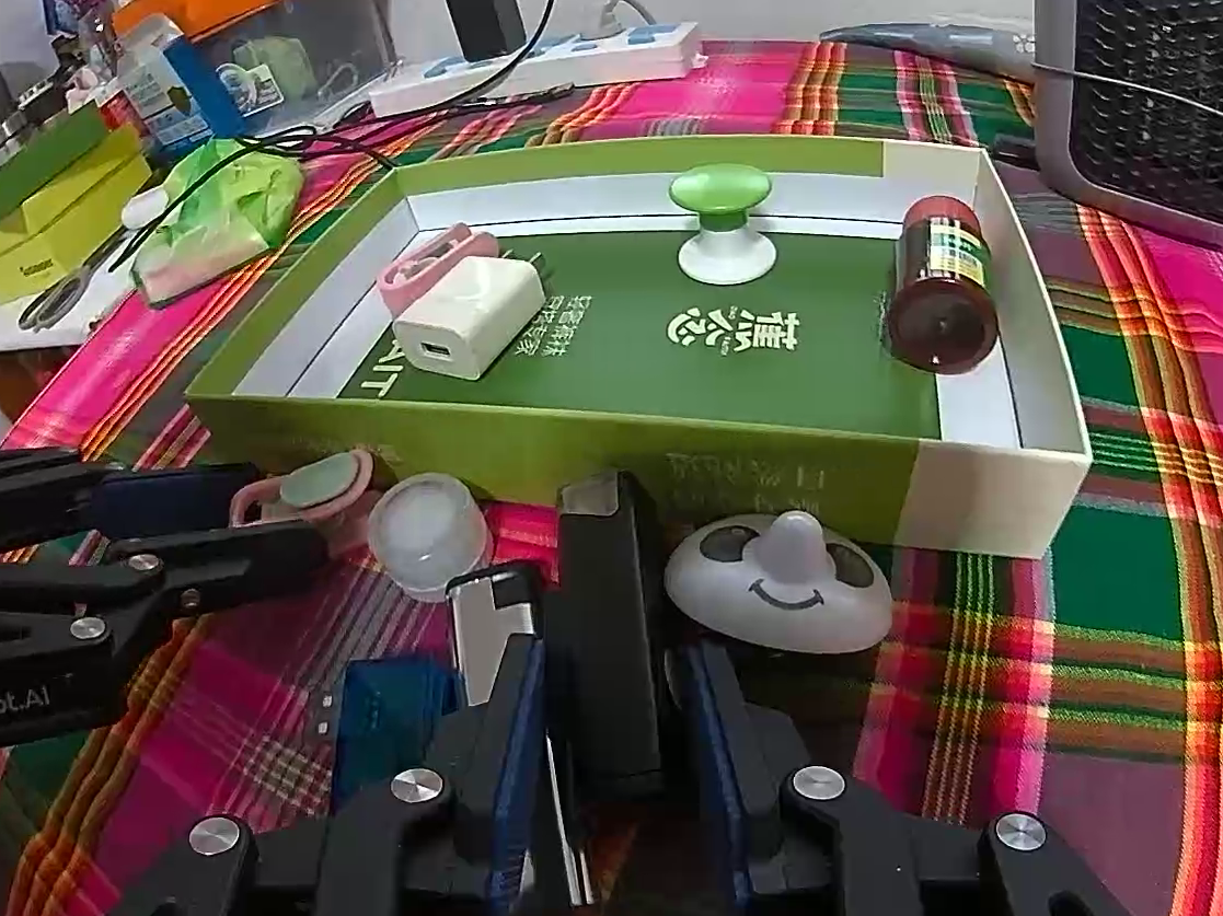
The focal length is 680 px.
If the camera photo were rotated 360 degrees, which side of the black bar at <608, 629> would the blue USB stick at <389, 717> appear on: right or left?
left
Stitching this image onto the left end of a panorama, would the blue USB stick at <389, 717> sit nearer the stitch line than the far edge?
no
